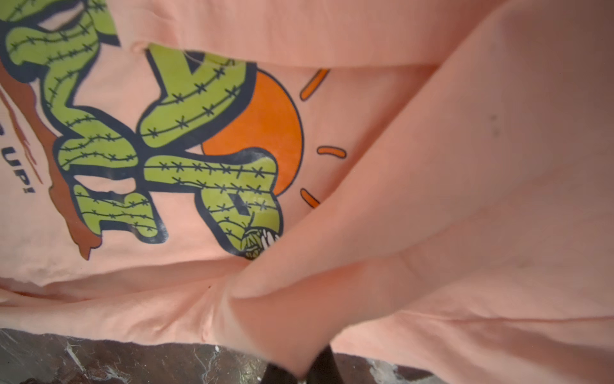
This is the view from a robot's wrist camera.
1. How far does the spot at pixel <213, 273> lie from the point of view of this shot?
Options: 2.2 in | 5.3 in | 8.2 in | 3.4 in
5.3 in
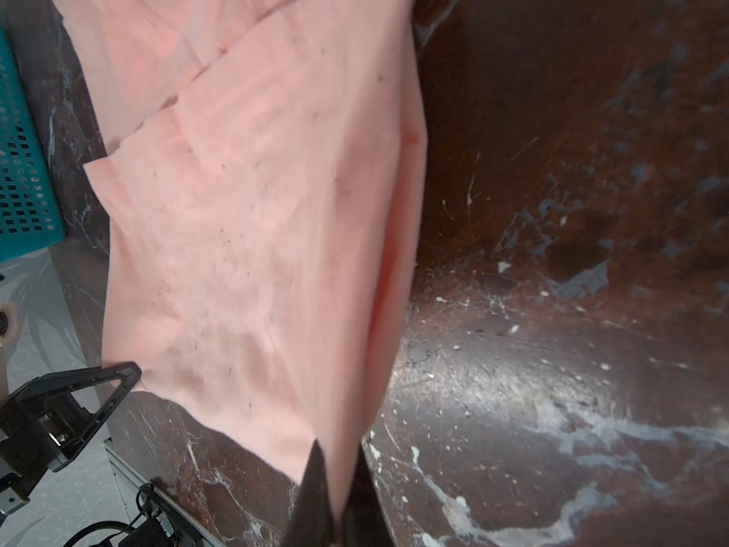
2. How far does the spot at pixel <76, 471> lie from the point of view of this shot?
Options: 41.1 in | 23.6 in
23.6 in
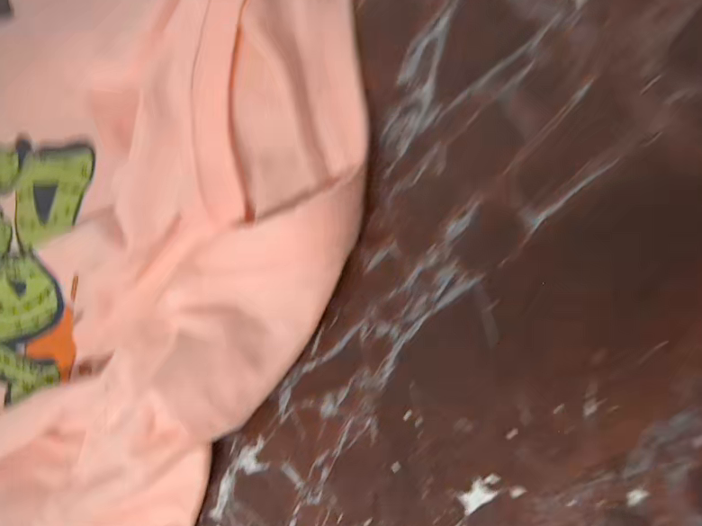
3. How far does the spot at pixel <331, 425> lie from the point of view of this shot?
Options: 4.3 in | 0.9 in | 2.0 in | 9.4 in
9.4 in
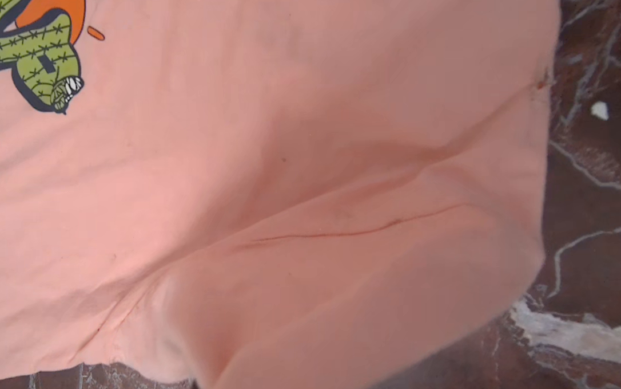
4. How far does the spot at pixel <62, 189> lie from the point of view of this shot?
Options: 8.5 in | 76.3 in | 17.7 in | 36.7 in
8.5 in
